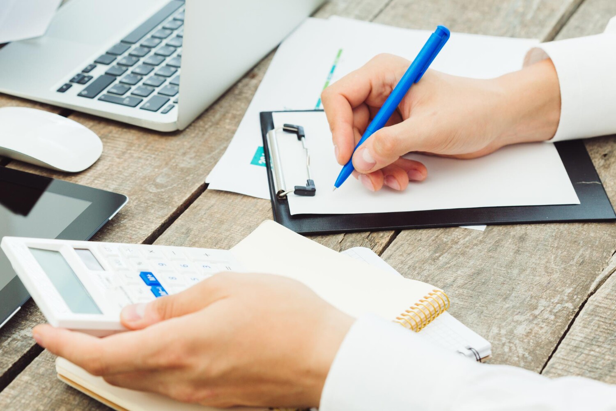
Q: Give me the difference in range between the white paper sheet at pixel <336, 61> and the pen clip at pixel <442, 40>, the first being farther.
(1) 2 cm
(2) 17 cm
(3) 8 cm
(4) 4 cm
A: (2) 17 cm
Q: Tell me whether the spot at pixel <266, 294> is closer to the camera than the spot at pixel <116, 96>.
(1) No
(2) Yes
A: (2) Yes
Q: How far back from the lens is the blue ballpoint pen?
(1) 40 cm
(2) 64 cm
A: (2) 64 cm
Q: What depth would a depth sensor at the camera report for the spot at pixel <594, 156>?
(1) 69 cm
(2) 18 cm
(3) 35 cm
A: (1) 69 cm
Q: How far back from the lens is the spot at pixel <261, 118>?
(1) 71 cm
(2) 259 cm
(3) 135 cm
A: (1) 71 cm
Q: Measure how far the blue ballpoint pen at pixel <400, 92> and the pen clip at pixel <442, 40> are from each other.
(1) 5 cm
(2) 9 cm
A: (1) 5 cm
